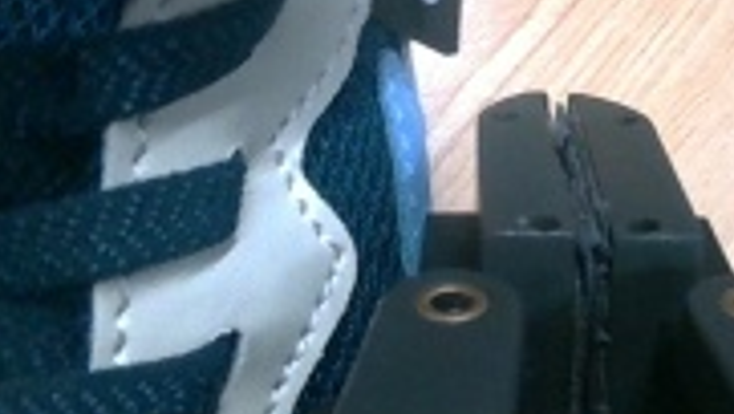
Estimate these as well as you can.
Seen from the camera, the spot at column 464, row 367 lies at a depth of 2.7 inches.
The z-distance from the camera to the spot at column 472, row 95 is 5.9 inches.
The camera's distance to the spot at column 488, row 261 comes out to 3.3 inches.
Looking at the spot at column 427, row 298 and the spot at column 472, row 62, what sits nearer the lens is the spot at column 427, row 298.
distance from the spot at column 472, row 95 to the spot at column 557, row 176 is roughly 2.3 inches
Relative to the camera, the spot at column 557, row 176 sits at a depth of 3.6 inches.
